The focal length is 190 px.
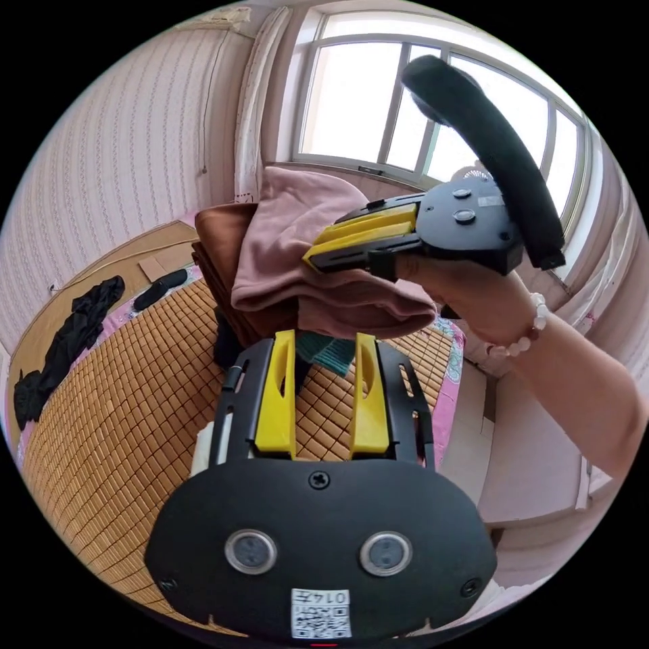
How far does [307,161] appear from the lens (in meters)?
1.136

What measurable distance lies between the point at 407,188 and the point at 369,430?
130.4cm

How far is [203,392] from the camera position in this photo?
34.5 centimetres

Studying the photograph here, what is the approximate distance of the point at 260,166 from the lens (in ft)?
4.059

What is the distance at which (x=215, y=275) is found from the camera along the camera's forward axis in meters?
0.189

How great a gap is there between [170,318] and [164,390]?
247mm

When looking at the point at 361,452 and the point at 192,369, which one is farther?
the point at 192,369

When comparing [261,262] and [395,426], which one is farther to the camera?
[261,262]

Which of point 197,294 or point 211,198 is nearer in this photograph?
point 197,294

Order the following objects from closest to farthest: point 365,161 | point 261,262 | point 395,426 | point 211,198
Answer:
point 395,426
point 261,262
point 365,161
point 211,198

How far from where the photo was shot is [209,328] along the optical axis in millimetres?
460

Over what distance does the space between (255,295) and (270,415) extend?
4.02 inches

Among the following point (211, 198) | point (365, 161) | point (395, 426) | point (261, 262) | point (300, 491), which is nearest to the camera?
point (300, 491)

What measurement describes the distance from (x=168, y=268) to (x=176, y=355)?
540 millimetres

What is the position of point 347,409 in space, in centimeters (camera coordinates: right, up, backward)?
(4.0, -16.4, -37.5)

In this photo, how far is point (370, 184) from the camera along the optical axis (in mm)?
997

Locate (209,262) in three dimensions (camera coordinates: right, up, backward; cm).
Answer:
(-14.2, 8.1, -19.3)

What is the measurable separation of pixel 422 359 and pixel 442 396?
0.120 m

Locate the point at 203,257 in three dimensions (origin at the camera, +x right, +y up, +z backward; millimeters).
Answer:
(-153, 90, -195)

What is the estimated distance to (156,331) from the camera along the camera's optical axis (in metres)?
0.423

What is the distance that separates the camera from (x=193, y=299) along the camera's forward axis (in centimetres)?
52.4

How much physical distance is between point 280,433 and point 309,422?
0.315 m

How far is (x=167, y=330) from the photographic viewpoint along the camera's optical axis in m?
0.433
